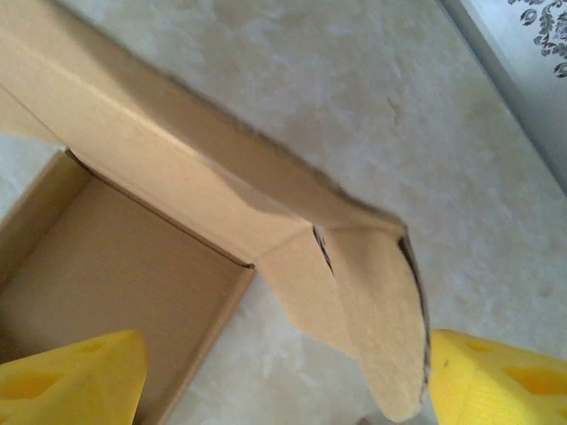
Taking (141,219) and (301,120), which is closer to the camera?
(141,219)

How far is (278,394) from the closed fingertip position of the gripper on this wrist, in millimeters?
210

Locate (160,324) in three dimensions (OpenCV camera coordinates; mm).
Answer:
(-95, 83, 267)

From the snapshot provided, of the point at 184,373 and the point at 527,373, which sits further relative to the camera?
the point at 184,373

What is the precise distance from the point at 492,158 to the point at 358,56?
16.8cm

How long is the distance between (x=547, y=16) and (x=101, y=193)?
1.379ft

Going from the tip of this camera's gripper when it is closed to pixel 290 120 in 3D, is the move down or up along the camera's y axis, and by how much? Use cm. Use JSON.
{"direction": "up", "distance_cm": 12.1}

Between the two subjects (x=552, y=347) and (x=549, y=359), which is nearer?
(x=549, y=359)

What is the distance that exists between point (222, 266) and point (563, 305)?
12.88 inches

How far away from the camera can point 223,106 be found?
0.30 meters

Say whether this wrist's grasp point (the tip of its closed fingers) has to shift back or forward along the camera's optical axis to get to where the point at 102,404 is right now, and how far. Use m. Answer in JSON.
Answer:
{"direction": "back", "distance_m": 0.021}

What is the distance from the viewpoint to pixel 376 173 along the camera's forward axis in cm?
32.0

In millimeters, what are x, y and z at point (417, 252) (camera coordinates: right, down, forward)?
(121, 33, 315)

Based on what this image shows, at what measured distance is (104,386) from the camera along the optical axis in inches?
2.89

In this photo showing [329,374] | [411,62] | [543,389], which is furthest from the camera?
[411,62]

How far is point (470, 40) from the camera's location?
38.1cm

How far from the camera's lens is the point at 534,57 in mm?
340

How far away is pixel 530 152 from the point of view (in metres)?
0.35

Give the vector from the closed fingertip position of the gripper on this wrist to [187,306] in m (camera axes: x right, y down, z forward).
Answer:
(-0.076, 0.036, 0.179)

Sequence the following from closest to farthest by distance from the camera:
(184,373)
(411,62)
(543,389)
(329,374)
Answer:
(543,389) → (184,373) → (329,374) → (411,62)

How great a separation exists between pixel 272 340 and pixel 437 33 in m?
0.34

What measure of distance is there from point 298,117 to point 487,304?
0.804ft

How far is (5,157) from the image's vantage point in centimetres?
26.6

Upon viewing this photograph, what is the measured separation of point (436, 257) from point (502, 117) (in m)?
0.17

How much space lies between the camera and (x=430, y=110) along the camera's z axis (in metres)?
0.34

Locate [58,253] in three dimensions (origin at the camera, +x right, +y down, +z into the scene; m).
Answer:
(-0.171, 0.028, 0.262)

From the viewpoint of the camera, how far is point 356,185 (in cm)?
31.4
